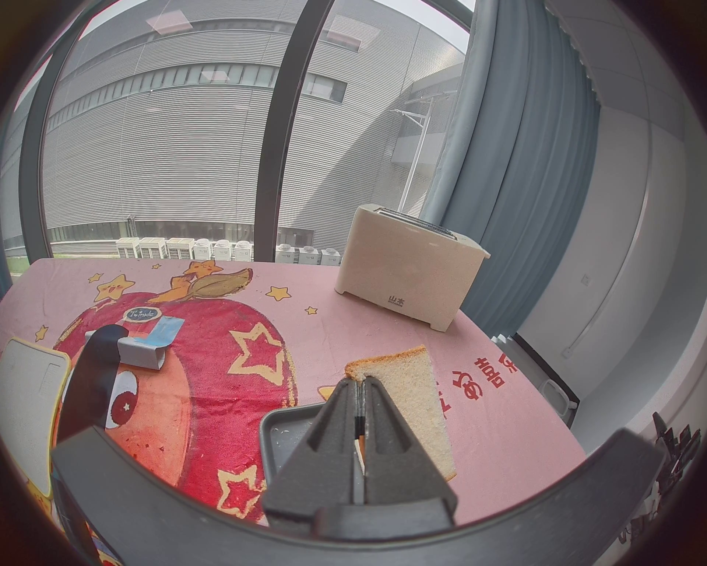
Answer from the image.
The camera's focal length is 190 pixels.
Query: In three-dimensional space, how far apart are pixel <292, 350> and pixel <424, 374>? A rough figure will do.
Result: 0.18 metres
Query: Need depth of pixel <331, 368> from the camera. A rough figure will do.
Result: 0.21 metres
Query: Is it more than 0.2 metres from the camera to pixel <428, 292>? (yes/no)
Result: yes
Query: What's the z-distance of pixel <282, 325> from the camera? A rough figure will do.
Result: 0.25 metres
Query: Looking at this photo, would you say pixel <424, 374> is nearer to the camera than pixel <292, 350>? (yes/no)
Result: yes
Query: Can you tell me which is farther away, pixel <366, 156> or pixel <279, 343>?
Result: pixel <366, 156>
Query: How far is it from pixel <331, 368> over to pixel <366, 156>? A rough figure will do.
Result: 0.70 metres
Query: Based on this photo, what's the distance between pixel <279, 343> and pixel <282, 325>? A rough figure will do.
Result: 0.03 metres
